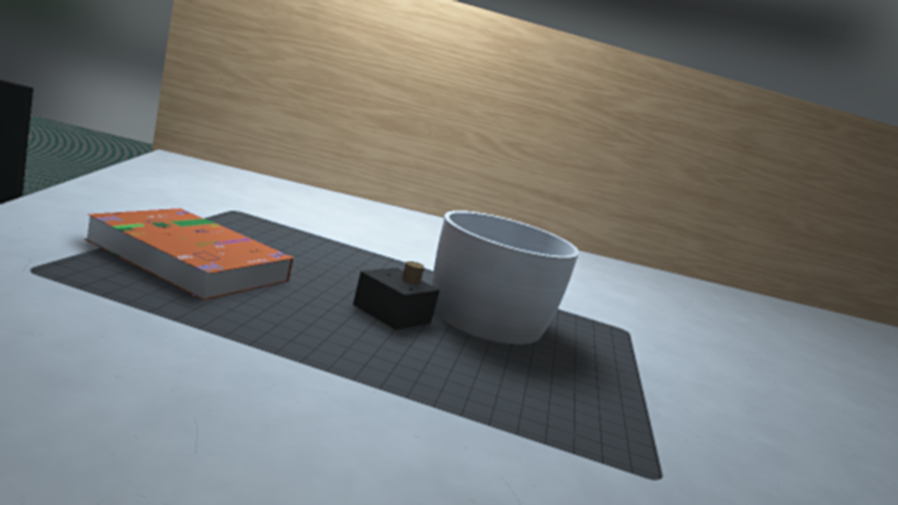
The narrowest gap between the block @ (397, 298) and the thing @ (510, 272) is 1.3cm.
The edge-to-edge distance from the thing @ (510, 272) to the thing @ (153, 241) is 15.6cm.
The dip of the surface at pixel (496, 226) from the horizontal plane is 89 degrees.
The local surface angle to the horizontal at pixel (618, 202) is 90 degrees.
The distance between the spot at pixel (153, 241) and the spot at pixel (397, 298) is 24.9cm.
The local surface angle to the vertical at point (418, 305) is 0 degrees.
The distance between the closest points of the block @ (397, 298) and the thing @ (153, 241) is 7.9cm.
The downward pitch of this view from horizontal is 14 degrees.
